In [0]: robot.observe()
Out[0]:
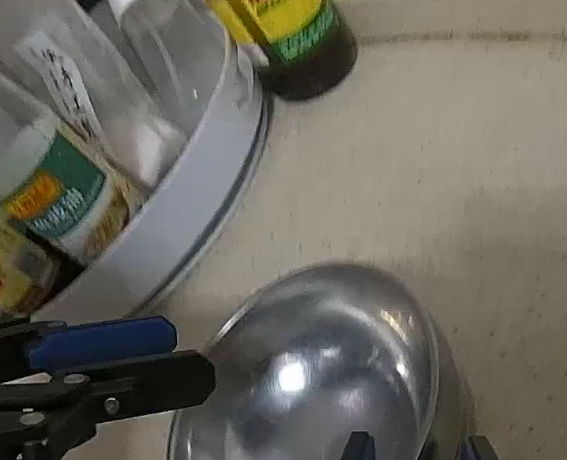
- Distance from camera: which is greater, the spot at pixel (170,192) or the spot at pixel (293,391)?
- The spot at pixel (170,192).
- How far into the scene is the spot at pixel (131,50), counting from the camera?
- 15.6 inches.
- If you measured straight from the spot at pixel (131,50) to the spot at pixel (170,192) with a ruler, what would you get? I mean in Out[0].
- 5.1 inches.
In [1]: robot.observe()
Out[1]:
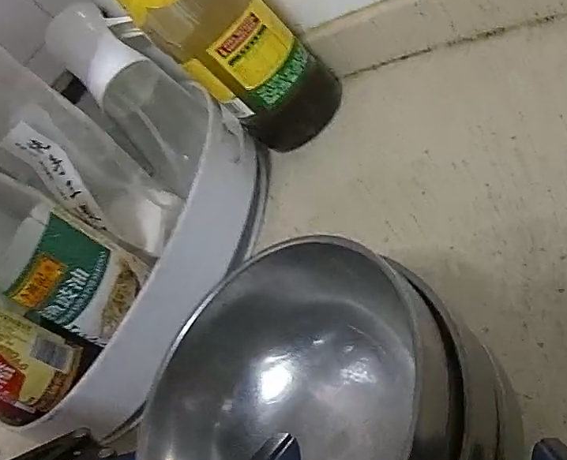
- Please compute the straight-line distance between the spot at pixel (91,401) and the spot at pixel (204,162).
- 6.2 inches.
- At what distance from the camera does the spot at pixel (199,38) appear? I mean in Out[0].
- 15.7 inches.
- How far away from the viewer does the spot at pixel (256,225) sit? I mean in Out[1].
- 15.0 inches.
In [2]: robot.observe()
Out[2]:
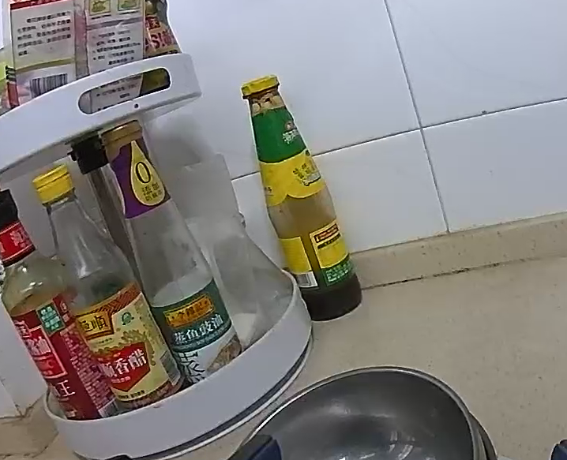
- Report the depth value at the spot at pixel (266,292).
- 23.6 inches.
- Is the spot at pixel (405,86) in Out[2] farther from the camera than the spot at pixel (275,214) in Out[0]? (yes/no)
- Yes.
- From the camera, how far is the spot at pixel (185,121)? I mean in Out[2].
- 27.5 inches.
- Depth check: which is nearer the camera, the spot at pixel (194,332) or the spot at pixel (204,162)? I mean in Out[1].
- The spot at pixel (194,332).
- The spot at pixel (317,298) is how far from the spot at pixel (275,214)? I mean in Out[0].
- 6.5 inches.
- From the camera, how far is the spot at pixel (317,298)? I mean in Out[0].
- 7.8 inches.
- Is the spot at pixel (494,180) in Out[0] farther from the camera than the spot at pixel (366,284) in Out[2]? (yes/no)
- No.
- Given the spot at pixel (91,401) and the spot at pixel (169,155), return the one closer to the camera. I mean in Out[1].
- The spot at pixel (91,401).
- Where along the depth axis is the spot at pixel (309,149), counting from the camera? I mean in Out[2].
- 26.0 inches.
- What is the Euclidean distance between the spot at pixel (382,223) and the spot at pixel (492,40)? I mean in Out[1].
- 5.6 inches.
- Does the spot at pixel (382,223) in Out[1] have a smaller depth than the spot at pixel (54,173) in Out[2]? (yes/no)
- Yes.
